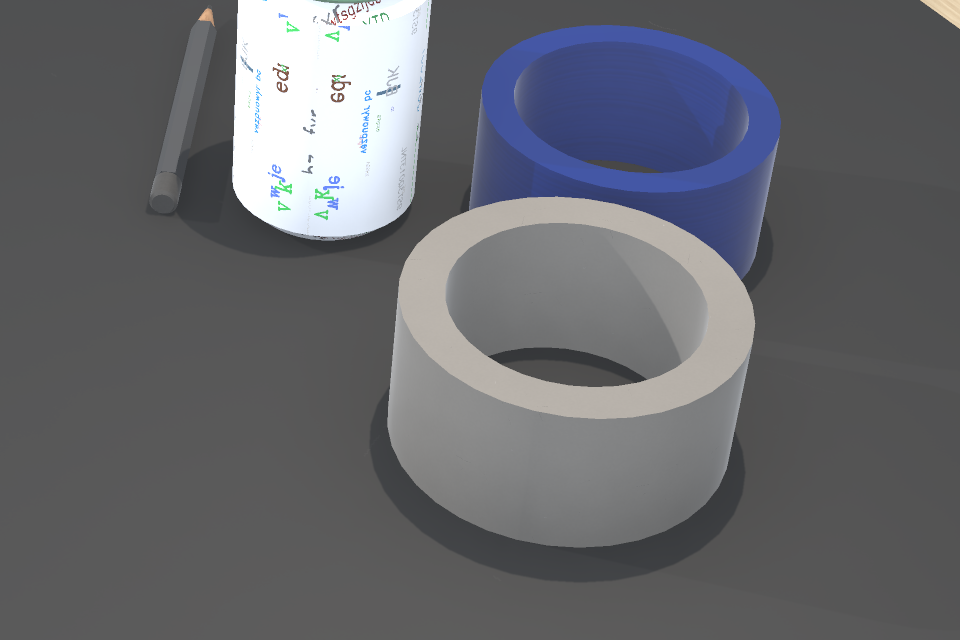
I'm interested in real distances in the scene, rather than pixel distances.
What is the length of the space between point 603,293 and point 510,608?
11.9 centimetres

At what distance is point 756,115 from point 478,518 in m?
0.178

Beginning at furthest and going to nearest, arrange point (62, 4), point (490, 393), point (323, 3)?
point (62, 4), point (323, 3), point (490, 393)

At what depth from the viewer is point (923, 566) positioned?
692mm

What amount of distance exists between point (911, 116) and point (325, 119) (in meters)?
0.240

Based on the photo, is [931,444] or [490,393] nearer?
[490,393]

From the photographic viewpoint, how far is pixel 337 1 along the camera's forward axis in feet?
2.388

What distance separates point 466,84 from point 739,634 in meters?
0.276

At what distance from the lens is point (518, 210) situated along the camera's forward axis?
72.8cm

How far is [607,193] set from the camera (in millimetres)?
742

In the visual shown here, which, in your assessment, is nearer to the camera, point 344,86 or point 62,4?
point 344,86

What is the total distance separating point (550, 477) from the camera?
0.669 meters

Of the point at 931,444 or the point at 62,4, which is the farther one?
the point at 62,4

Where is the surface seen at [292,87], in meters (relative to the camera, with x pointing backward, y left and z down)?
(-0.746, 0.058, -0.071)

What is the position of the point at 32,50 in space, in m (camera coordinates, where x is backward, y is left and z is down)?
(-0.860, 0.159, -0.095)

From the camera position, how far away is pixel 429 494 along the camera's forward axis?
0.695 metres

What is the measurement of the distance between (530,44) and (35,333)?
0.625 ft

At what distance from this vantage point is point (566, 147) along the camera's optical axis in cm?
83.1

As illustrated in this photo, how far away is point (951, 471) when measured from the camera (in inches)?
28.56

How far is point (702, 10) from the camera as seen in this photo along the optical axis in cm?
92.3

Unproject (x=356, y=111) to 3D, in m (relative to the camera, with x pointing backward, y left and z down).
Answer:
(-0.751, 0.038, -0.065)

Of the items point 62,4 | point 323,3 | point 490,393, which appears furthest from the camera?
point 62,4

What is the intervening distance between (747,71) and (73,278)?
0.230m
